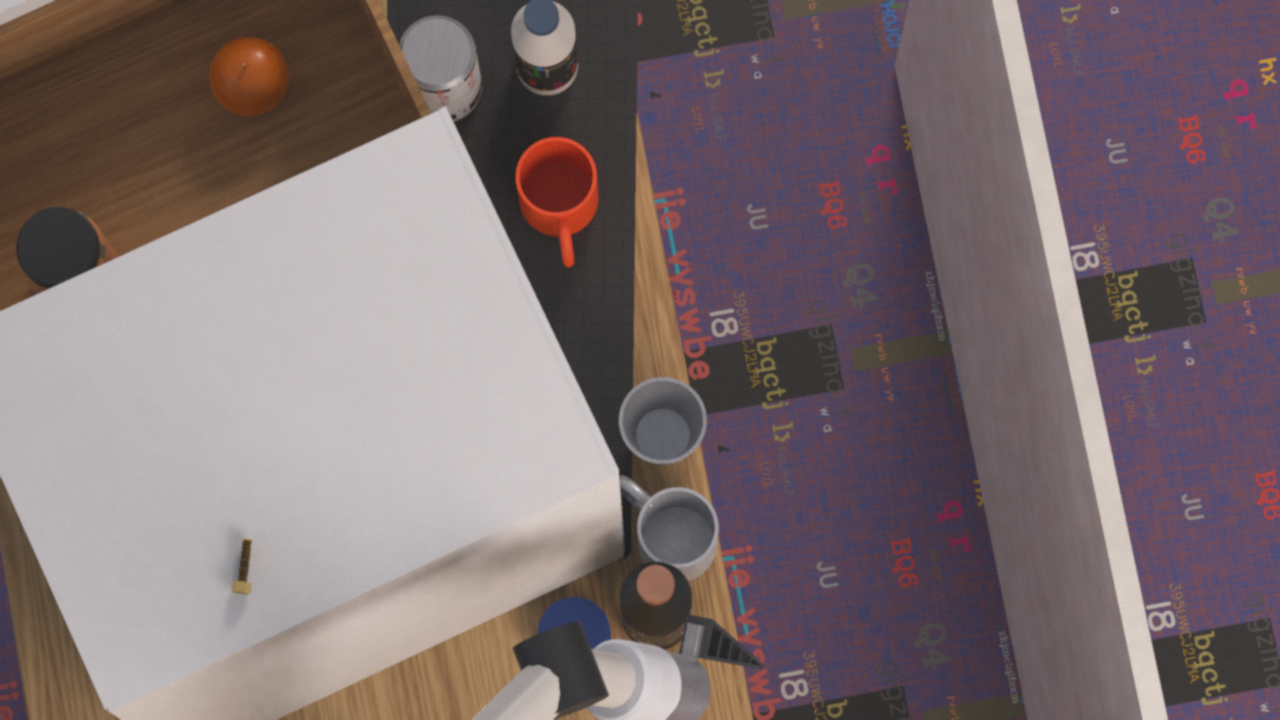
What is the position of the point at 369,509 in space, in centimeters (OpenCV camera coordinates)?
(-20.0, 11.1, 285.2)

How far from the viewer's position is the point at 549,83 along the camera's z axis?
3353mm

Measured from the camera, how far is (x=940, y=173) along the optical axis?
3875 millimetres

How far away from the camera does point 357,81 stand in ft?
10.063

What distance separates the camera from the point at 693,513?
3321 mm

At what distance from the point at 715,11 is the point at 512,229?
0.828m

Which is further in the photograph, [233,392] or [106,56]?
[106,56]

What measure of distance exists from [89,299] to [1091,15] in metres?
1.571

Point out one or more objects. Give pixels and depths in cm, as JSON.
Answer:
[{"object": "bottle", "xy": [655, 604], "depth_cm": 309.4}, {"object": "cup", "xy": [662, 420], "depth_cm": 333.6}]

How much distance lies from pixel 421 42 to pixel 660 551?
482 millimetres

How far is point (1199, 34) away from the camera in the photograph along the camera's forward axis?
412.5 cm

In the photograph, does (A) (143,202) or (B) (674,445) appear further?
(B) (674,445)

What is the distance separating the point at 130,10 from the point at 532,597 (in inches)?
24.72

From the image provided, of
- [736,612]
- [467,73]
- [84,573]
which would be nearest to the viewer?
[84,573]

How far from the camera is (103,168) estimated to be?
3.056 metres

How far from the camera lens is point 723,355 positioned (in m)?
4.066

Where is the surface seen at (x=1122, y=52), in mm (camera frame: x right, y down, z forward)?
(517, -329, 4122)

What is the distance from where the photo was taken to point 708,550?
321.9 centimetres
